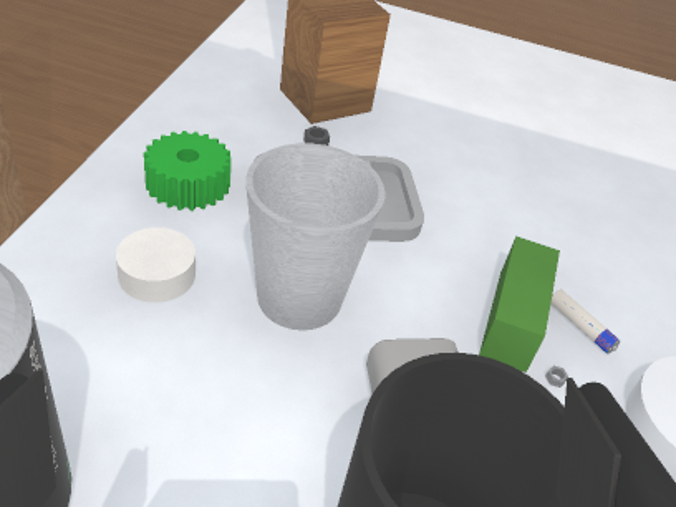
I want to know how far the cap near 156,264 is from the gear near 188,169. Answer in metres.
0.074 metres

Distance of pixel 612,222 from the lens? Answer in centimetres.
47.3 centimetres

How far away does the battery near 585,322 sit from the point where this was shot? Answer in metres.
0.388 metres

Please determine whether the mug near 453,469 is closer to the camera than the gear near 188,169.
Yes

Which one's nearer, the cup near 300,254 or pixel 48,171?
The cup near 300,254

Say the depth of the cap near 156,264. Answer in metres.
0.366 metres

